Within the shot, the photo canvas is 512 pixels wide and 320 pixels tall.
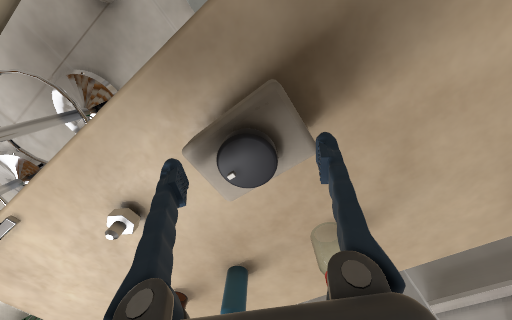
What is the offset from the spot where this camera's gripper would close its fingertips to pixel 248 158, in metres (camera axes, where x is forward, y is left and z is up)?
(-0.004, 0.001, 0.001)

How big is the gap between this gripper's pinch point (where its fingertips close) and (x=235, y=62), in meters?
0.13

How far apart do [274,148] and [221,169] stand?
5.5 cm

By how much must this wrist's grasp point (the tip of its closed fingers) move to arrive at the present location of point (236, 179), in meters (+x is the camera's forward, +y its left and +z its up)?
(0.007, 0.013, -0.020)

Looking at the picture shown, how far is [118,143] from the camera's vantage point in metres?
0.28

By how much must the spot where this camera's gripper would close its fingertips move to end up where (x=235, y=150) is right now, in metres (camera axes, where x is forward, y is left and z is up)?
(-0.008, 0.013, 0.008)

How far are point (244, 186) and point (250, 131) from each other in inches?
2.23

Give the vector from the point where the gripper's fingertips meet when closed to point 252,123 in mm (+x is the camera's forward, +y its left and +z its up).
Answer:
(6, -3, 36)

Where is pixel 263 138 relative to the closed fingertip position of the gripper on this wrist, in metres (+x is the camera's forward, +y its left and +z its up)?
(-0.011, -0.013, 0.019)

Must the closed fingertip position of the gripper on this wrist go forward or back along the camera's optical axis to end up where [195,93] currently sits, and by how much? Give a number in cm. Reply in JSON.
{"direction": "forward", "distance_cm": 6.6}

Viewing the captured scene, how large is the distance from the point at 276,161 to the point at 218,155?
0.06 m

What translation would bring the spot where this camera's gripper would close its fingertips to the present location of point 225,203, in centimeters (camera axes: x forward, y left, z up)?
(15.0, 4.8, -7.8)

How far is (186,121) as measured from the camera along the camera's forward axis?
260 millimetres

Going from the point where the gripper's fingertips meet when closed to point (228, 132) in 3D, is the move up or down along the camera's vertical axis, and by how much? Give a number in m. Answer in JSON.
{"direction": "up", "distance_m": 0.028}

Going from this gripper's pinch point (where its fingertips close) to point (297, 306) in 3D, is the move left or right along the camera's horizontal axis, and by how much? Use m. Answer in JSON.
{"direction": "right", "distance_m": 0.018}

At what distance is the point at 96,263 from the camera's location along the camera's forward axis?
0.42m

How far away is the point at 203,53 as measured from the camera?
0.22 m

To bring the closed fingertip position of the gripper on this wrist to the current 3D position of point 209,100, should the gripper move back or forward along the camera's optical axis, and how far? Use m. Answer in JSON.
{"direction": "forward", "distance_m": 0.069}

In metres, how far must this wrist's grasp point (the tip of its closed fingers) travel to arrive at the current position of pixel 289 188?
0.15

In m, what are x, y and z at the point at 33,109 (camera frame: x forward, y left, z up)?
(1.115, 1.355, 0.308)
